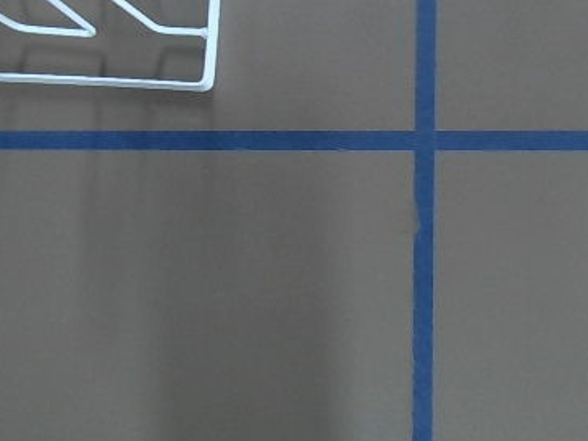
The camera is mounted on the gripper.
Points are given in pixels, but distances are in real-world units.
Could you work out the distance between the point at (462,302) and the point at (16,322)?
Around 22.5cm.
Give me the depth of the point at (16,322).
Around 39.1cm.
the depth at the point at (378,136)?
Around 36.5cm.
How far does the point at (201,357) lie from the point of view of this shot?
Around 37.7cm.
